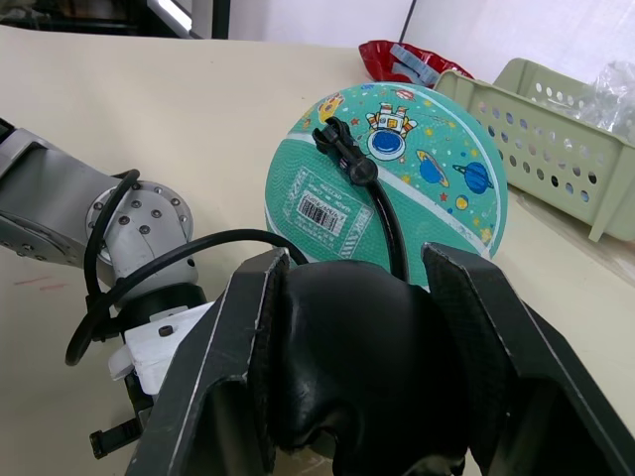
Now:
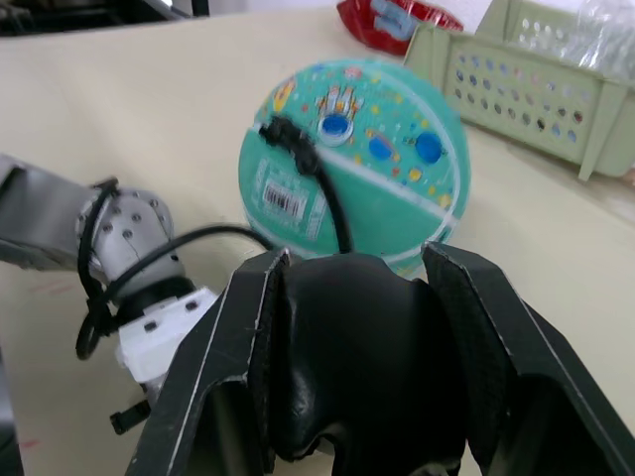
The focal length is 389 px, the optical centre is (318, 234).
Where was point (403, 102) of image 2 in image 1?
[455, 129]
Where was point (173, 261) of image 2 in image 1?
[188, 266]
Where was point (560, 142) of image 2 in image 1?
[572, 200]
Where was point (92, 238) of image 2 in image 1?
[106, 229]
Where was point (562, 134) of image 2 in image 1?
[575, 193]
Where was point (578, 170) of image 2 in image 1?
[589, 230]
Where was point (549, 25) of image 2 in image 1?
[560, 91]
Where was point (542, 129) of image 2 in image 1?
[555, 186]
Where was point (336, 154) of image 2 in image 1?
[386, 170]
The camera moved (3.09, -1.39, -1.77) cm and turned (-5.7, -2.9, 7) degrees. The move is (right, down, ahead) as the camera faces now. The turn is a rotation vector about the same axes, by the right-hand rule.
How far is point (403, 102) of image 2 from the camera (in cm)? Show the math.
Same point in image 1: (455, 129)
Lens distortion: small
Corrected for the turn = (455, 129) rotated by (5.7, 2.9, -7) degrees = (466, 65)
Parallax in x = 466 − 403 = 63 px
Pixels from centre = 466 − 318 = 148 px
Depth = (focal length × move right − pixels from centre × move ahead) / parallax = (389 × 3.09 − 148 × (-1.77)) / 63 = (1202.01 − (-261.96)) / 63 = 1463.97 / 63 = 23.2 cm
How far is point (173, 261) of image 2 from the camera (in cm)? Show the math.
Same point in image 1: (188, 266)
Lens distortion: small
Corrected for the turn = (188, 266) rotated by (5.7, 2.9, -7) degrees = (213, 241)
Parallax in x = 213 − 173 = 40 px
Pixels from centre = 213 − 318 = -105 px
Depth = (focal length × move right − pixels from centre × move ahead) / parallax = (389 × 3.09 − (-105) × (-1.77)) / 40 = (1202.01 − 185.85) / 40 = 1016.16 / 40 = 25.4 cm
